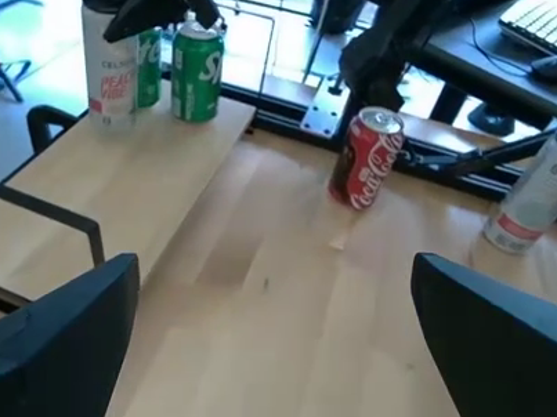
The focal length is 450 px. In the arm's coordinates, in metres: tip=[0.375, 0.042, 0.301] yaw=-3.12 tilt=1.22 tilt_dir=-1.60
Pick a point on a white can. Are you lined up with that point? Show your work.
White can: pixel (111, 68)
Going straight down, the gripper lands: below the image
Offset right in the image ~ -0.122 m
Offset up in the image ~ 0.395 m
Image right, in the arm's axes = (cos(yaw), sin(yaw)) = (cos(-3.12), sin(-3.12)) = (-1.000, -0.022)
Image up, in the arm's axes = (-sin(yaw), cos(yaw)) = (0.022, -1.000)
Move = offset right * image right + offset up * image up = -0.122 * (-1.000, -0.022) + 0.395 * (0.022, -1.000) = (0.131, -0.392) m
Goal = tip + move = (0.375, 0.042) + (0.131, -0.392) = (0.506, -0.350) m
Length of the move = sqrt(0.131**2 + (-0.392)**2) = 0.413 m
Lined up (within 0.02 m)? 0.413 >= 0.02, so no
